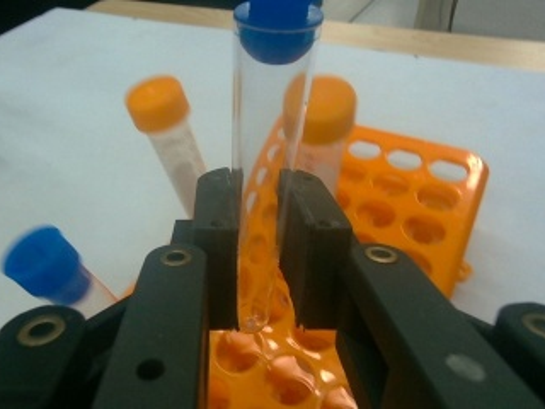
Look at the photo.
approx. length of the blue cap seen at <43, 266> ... 2.2 cm
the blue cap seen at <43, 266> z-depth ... 8.9 cm
